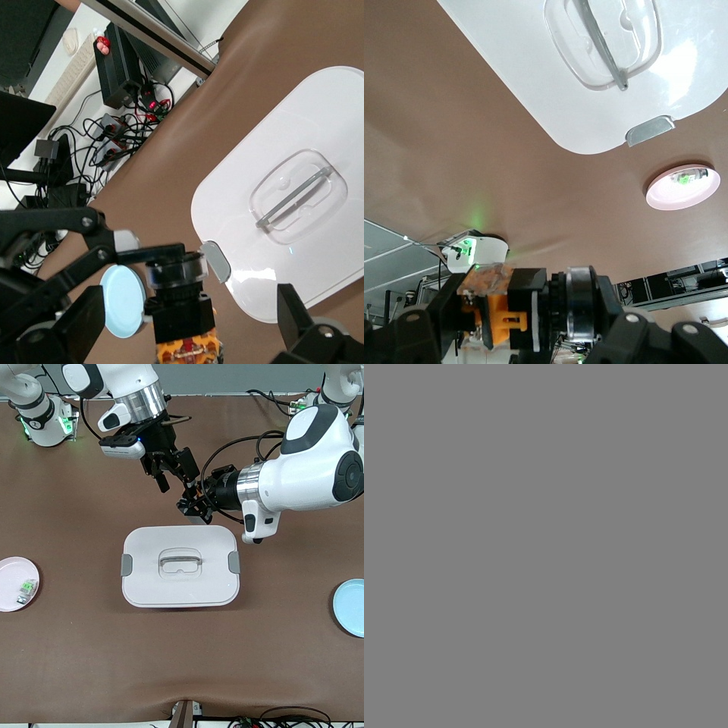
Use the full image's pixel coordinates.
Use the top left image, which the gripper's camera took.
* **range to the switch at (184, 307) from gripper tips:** 1.0 inches
